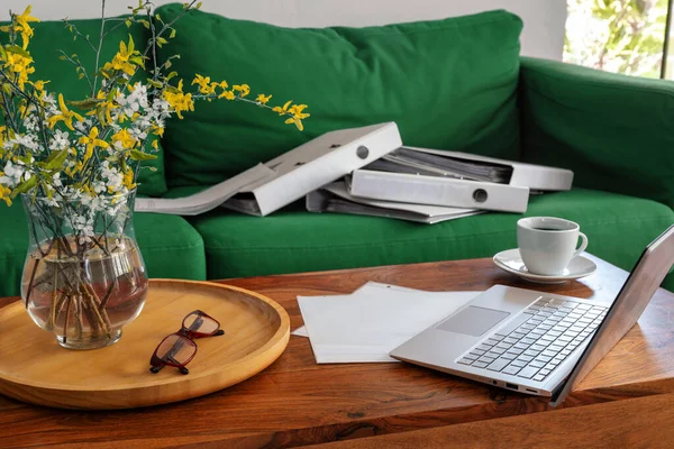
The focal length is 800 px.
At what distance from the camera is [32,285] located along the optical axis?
0.86 m

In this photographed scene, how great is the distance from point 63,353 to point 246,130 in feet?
3.84

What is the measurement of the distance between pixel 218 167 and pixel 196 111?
15cm

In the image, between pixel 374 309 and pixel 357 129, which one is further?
pixel 357 129

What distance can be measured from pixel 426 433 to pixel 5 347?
1.66 feet

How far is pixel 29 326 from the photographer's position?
0.98 metres

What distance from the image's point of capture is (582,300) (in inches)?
42.6

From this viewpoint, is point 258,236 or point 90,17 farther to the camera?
point 90,17

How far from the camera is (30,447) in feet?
2.36

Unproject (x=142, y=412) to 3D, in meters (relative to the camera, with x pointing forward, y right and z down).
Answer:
(0.79, -0.19, 0.19)

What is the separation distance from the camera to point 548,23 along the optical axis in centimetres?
262

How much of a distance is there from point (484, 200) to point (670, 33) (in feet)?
6.42

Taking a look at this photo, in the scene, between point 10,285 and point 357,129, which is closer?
point 10,285

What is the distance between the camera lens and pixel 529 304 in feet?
3.49

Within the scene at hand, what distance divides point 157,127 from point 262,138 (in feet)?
3.72

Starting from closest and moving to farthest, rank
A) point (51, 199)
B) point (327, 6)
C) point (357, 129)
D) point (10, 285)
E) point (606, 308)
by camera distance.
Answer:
point (51, 199), point (606, 308), point (10, 285), point (357, 129), point (327, 6)

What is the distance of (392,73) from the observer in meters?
2.08

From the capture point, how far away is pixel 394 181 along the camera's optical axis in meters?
1.71

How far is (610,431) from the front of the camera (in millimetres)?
1005

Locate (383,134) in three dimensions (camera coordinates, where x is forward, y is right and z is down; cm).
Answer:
(179, 10, -20)

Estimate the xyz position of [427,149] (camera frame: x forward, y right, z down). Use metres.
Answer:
(1.89, 0.21, -0.18)

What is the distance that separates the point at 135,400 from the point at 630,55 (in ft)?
10.1

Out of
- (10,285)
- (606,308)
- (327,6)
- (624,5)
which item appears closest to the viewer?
(606,308)
